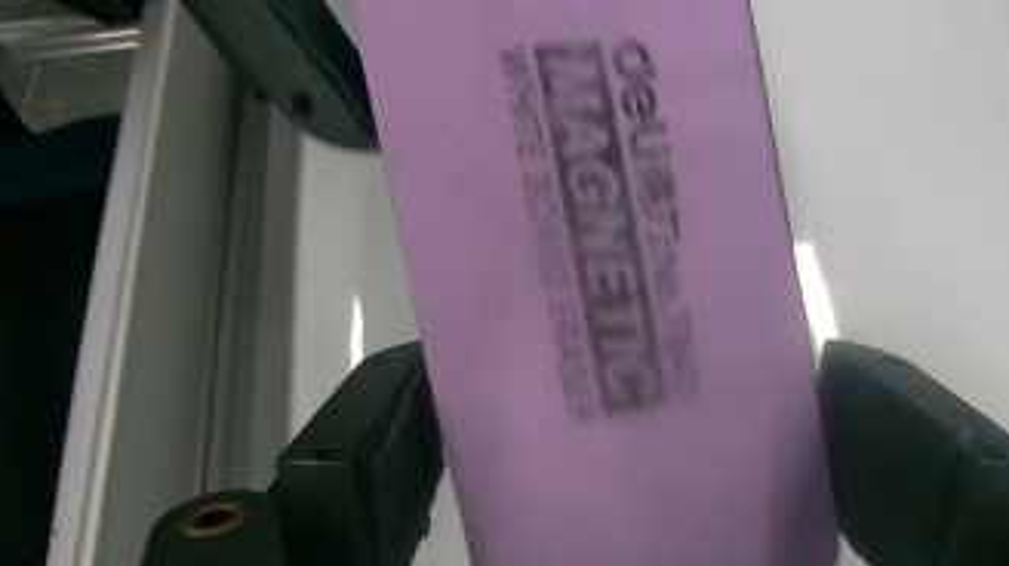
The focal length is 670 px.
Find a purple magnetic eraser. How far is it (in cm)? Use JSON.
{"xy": [573, 118], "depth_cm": 7.4}
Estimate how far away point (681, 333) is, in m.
0.08
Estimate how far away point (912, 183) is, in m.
0.21
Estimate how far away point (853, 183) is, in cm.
20.8
